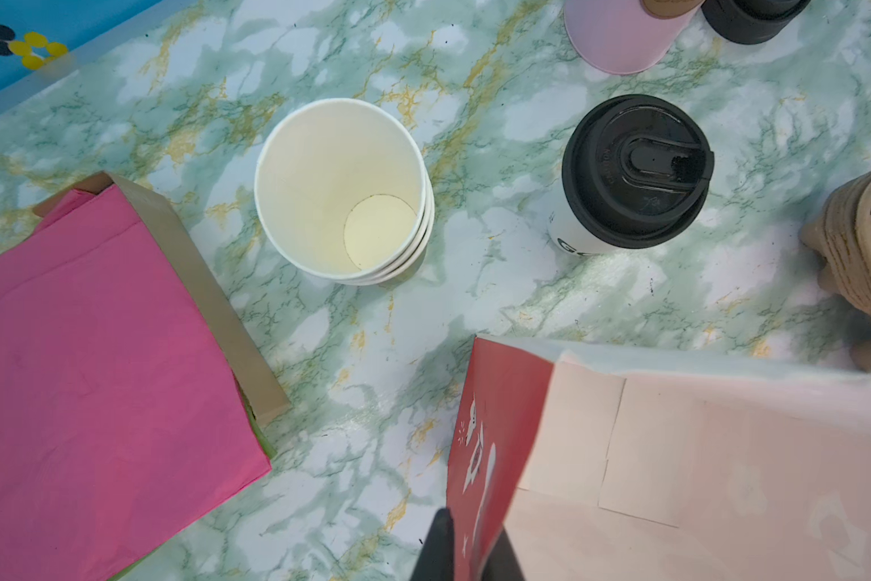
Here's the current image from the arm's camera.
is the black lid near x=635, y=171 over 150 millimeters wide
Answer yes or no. No
